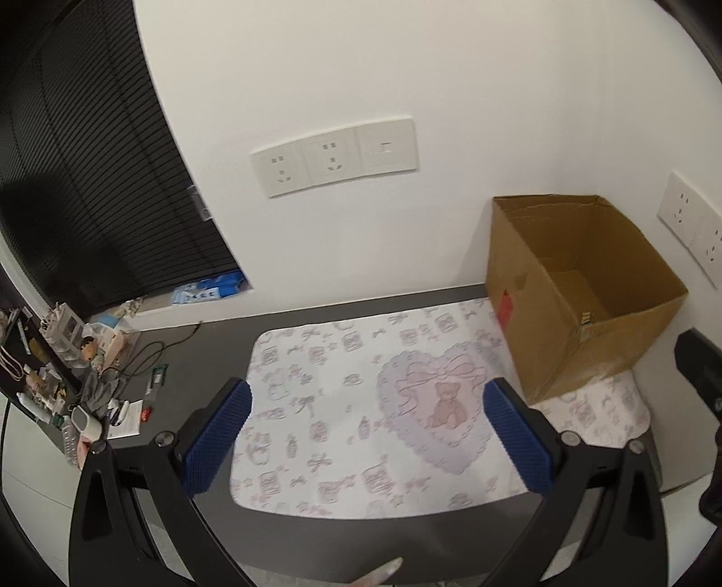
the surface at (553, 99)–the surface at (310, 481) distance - 72.7 centimetres
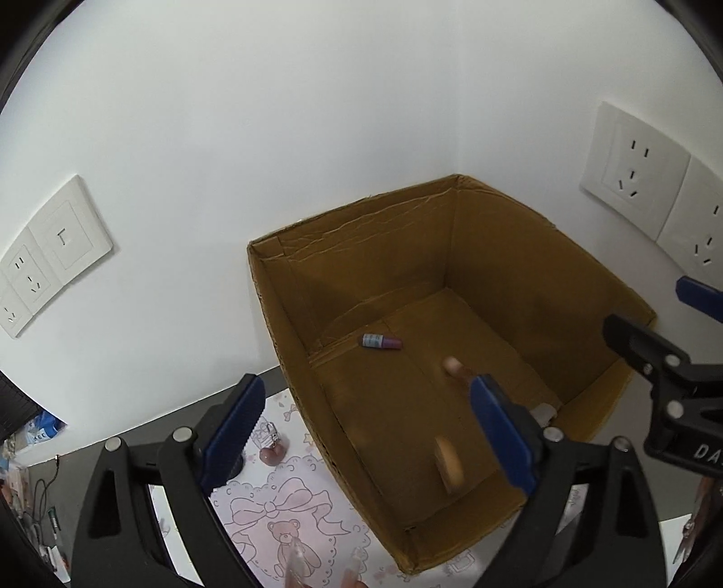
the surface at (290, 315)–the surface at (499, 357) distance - 29.1 centimetres
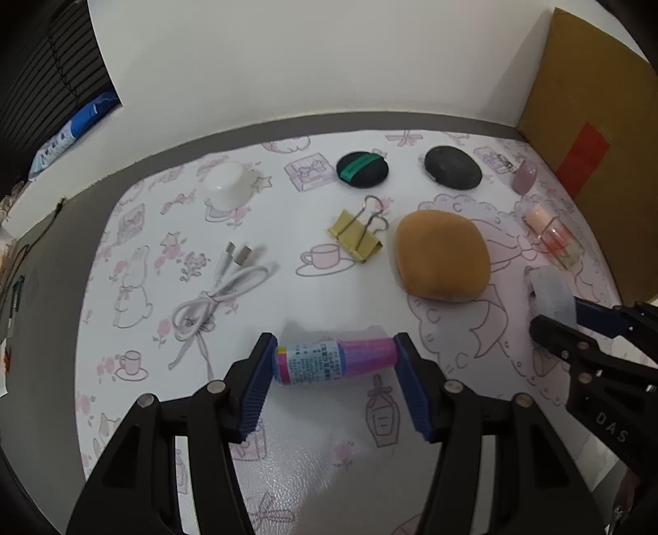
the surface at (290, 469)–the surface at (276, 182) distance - 19.7 centimetres
